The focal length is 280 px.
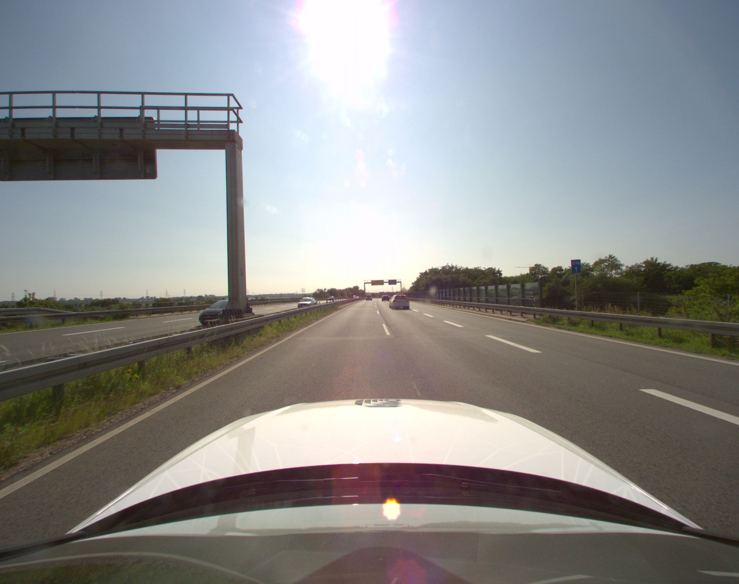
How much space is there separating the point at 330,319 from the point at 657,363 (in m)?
14.7

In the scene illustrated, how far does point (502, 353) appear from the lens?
702cm

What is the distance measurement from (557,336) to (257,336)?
1044cm

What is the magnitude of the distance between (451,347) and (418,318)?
10.3 m

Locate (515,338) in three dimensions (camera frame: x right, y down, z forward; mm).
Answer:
(4969, 1567, 9480)

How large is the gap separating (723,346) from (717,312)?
3.59ft

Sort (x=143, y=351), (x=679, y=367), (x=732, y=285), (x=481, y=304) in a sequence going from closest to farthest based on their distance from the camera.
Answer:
(x=143, y=351) < (x=679, y=367) < (x=732, y=285) < (x=481, y=304)

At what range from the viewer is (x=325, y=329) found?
40.8ft

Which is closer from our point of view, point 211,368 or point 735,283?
point 211,368

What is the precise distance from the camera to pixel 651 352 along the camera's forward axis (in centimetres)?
727

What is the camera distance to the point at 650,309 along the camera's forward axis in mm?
11995

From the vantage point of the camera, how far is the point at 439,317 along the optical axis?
1879 cm

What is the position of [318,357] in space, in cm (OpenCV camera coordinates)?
(-122, 157, 687)

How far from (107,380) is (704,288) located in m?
17.1

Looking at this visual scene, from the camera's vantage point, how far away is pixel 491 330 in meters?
11.7

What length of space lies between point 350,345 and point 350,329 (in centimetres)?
391

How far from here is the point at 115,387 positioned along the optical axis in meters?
4.24

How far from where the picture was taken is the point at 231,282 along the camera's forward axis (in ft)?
29.9

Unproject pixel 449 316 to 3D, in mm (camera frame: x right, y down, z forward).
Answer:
(5375, 1656, 18815)

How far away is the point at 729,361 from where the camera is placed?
6164 millimetres

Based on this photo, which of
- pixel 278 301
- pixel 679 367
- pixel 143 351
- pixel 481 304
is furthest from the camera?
pixel 278 301

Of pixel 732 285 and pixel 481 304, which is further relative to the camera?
pixel 481 304

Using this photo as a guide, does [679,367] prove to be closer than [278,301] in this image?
Yes
